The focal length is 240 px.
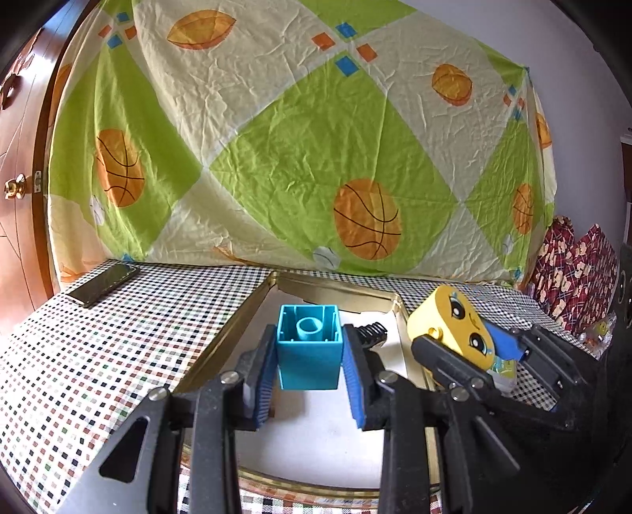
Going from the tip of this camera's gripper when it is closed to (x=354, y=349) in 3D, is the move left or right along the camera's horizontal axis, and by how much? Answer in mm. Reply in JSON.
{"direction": "right", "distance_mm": 19}

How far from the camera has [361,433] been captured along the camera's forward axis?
0.548 feet

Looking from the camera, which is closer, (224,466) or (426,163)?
(224,466)

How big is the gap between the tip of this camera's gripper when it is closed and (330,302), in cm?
23.8

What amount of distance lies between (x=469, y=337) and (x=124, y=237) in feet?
1.80

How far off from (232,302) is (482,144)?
66.2 centimetres

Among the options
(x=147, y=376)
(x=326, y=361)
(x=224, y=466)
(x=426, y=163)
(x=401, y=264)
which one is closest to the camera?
(x=224, y=466)

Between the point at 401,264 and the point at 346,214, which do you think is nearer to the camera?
the point at 346,214

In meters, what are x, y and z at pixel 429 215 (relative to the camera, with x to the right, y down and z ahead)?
(0.263, -0.120, 0.471)

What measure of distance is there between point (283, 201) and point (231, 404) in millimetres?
394

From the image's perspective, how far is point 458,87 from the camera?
0.37 metres

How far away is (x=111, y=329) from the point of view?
0.23 metres

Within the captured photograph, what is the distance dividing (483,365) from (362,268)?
410 mm

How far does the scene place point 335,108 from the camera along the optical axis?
366 mm

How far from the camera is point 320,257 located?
492 millimetres

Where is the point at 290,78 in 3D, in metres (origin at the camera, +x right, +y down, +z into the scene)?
(-0.032, -0.343, 0.330)

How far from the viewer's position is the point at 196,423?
53mm

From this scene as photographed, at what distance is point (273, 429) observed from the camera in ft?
0.53

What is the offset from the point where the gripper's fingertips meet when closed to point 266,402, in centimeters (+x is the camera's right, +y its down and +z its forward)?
(-1.5, 1.4, -5.2)

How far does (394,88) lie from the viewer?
14.21 inches

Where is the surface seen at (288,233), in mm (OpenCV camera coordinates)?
(-40, -70, 459)

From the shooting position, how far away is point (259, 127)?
14.18 inches

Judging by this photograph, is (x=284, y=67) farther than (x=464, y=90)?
No

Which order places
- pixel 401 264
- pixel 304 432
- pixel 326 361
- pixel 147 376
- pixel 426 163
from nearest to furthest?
pixel 326 361 < pixel 304 432 < pixel 147 376 < pixel 426 163 < pixel 401 264

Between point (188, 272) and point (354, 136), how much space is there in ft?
1.33

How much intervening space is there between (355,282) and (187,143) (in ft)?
1.42

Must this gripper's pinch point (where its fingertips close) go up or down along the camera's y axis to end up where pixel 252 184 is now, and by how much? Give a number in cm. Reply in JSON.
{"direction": "up", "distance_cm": 18.8}
